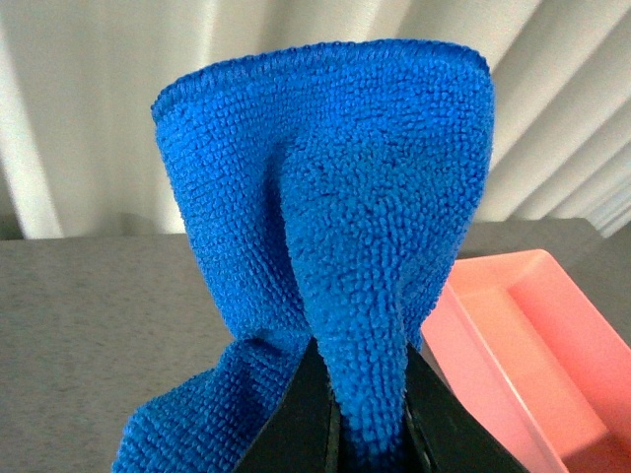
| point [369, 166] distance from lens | 8.5cm |
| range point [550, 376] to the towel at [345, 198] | 62.5cm |
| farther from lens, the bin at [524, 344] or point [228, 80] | The bin at [524, 344] |
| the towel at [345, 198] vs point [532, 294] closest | The towel at [345, 198] |
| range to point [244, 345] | 10.7cm |
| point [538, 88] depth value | 53.0cm |
